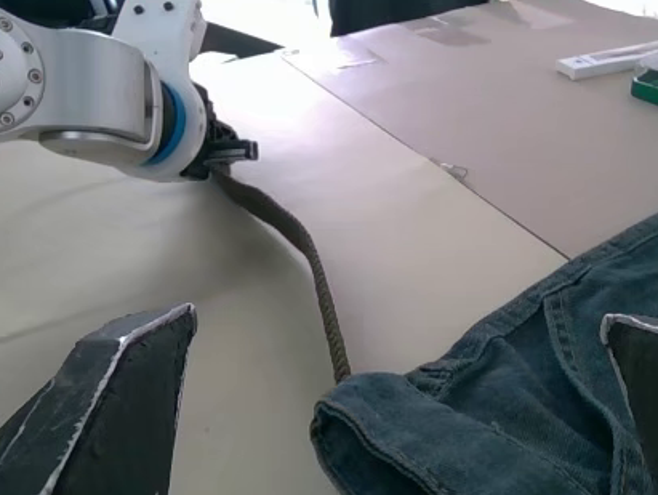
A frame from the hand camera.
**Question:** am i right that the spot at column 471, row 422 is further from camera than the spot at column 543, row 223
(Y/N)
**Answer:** N

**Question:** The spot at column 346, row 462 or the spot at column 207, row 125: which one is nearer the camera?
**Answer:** the spot at column 346, row 462

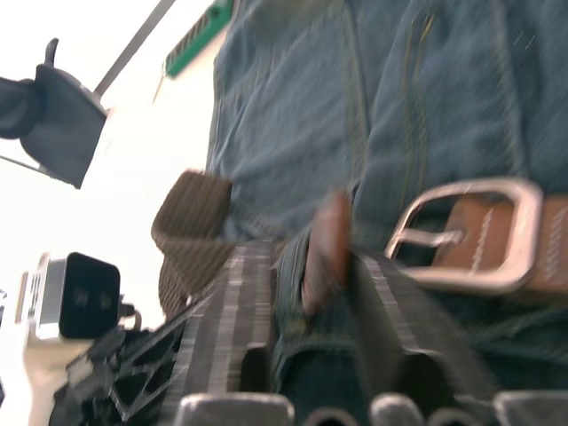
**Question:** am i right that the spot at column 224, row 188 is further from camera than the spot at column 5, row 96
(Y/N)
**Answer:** N

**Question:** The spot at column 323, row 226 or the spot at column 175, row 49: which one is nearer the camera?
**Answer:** the spot at column 323, row 226

